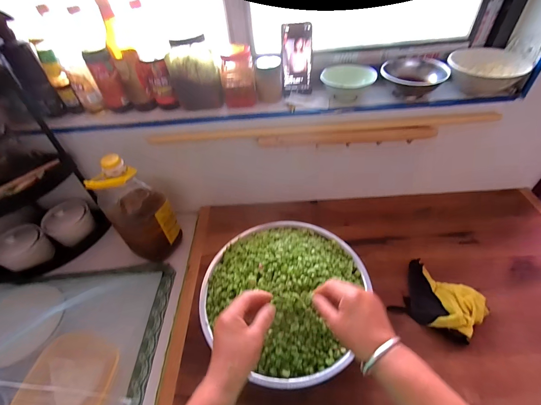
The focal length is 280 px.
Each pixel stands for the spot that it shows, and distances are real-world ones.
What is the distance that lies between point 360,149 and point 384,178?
10.7cm

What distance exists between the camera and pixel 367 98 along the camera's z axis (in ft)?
2.28

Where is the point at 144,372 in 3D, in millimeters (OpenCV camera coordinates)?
(-275, 371, 610)

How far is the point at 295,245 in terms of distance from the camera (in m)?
0.56

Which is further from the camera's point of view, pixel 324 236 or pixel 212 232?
pixel 212 232

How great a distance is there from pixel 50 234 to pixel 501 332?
3.776ft

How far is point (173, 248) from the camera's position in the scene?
80.5 centimetres

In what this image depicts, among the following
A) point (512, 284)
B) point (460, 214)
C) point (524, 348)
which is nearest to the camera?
point (524, 348)

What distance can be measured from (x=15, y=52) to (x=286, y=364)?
0.89 metres

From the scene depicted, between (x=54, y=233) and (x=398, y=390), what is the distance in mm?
930

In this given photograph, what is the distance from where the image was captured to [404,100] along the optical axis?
2.261 feet

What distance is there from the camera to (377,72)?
671 mm

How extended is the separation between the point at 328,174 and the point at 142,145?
51.4cm

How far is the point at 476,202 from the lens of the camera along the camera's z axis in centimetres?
79.8

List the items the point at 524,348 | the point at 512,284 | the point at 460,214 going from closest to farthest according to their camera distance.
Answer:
the point at 524,348 < the point at 512,284 < the point at 460,214

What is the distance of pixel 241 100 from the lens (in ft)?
2.33

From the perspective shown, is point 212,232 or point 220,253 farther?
point 212,232

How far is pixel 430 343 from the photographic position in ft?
1.89

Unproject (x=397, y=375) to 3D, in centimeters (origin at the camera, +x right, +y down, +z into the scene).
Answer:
(13.6, 18.6, 29.9)

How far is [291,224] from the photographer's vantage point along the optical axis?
0.69 meters

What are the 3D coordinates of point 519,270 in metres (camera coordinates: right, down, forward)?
(0.593, 0.162, 0.666)

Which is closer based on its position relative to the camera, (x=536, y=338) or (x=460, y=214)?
(x=536, y=338)

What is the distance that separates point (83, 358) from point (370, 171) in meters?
0.80
